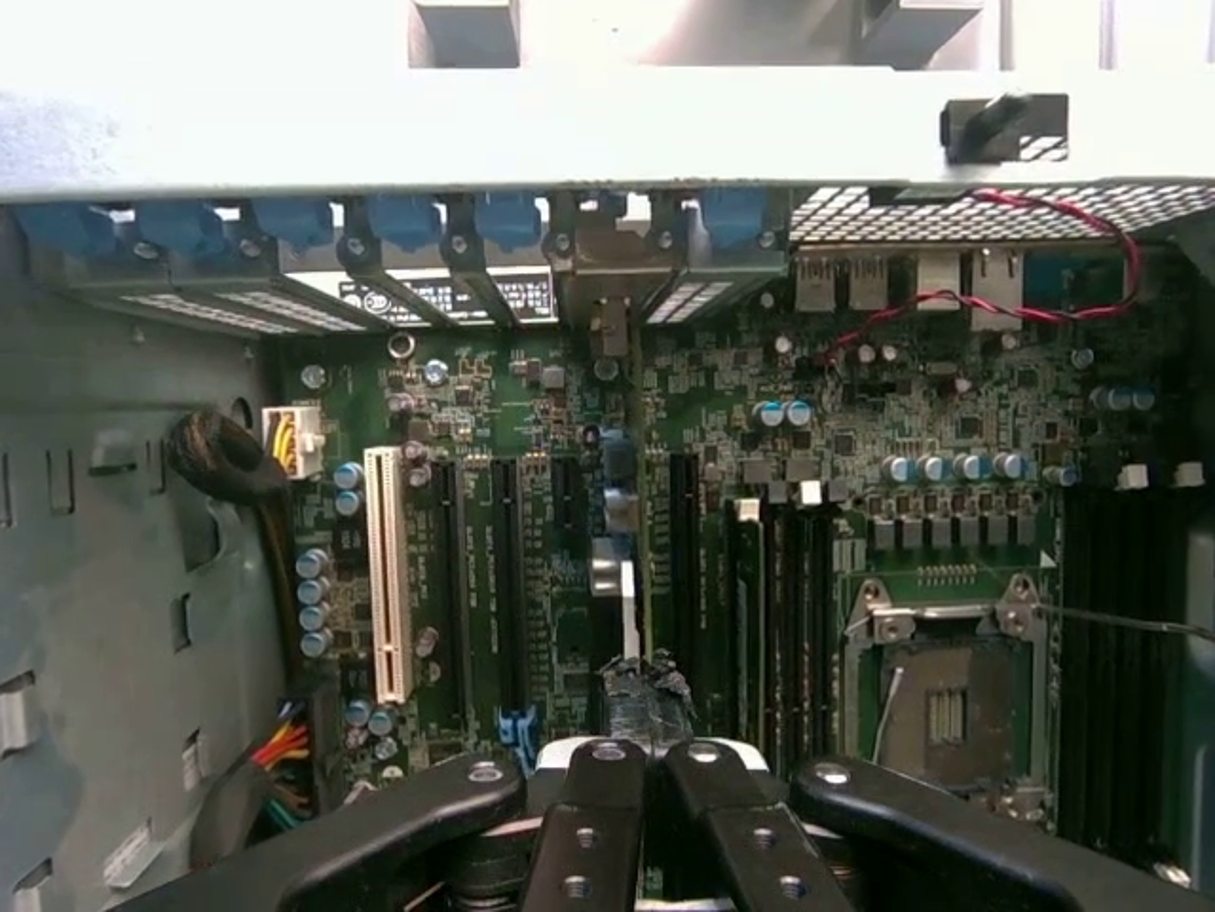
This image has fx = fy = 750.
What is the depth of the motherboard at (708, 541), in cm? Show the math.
Actual size ≈ 27.3 cm
Edges: (298, 539), (1063, 543)
Size in pixels = √((1063 - 298)² + (543 - 539)²) = 765 px
Distance = focal length × actual size / size in pixels = 750 × 27.3 / 765 = 26.8 cm
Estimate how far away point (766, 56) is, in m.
0.270
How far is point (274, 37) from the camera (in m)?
0.260
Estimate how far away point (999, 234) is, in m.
0.220
